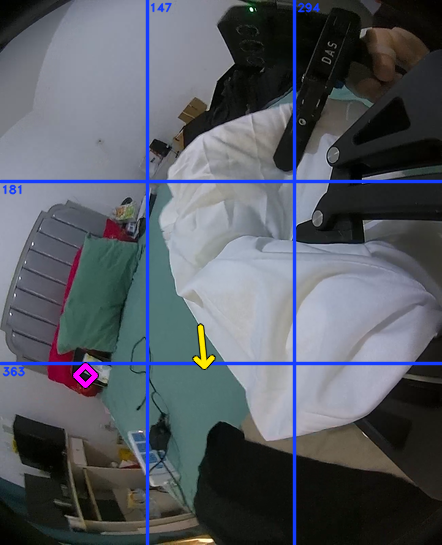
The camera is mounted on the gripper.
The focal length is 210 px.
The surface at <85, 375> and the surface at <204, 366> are 39 inches apart.
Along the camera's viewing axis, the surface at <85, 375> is 35 inches out.
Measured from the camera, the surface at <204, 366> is 14 inches away.
